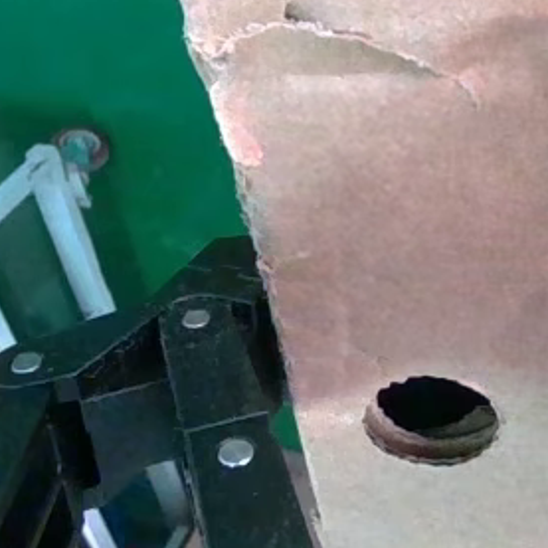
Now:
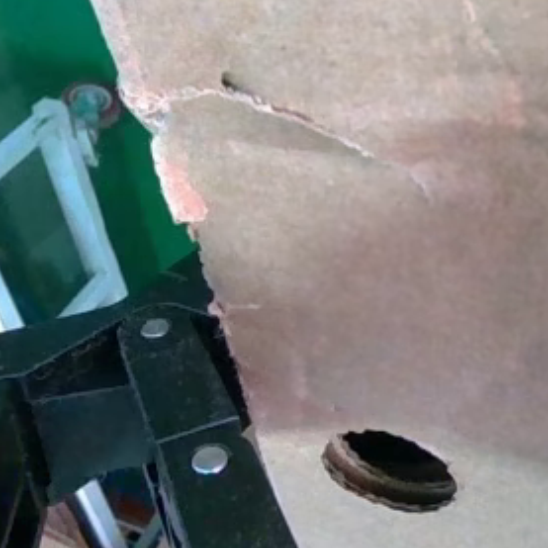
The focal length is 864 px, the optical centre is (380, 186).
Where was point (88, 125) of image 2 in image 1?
[79, 168]
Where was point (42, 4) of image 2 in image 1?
[28, 57]
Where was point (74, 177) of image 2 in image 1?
[68, 219]
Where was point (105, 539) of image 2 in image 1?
out of view
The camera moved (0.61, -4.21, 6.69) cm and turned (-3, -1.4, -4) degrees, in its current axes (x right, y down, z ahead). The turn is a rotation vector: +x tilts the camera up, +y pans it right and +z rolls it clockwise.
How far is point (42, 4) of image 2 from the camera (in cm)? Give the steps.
Same point in image 1: (28, 57)
Lens distortion: small
Corrected for the turn = (28, 57) rotated by (3, 1.4, 4) degrees = (60, -12)
Shift in x = 60 - 42 = 18 px
Pixels from centre = 60 - 380 = -320 px
Depth = (focal length · move right - pixels from centre · move ahead) / shift = (864 · 0.61 - (-320) · 6.69) / 18 = (527.04 - (-2140.8)) / 18 = 2667.84 / 18 = 148.2 cm
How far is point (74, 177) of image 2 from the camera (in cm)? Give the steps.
Same point in image 1: (68, 219)
Lens distortion: small
Corrected for the turn = (68, 219) rotated by (3, 1.4, 4) degrees = (92, 153)
Shift in y = 153 - 177 = -24 px
Pixels from centre = 153 - 186 = -33 px
Depth = (focal length · move down - pixels from centre · move ahead) / shift = (864 · (-4.21) - (-33) · 6.69) / (-24) = (-3637.44 - (-220.77)) / (-24) = -3416.67 / (-24) = 142.4 cm
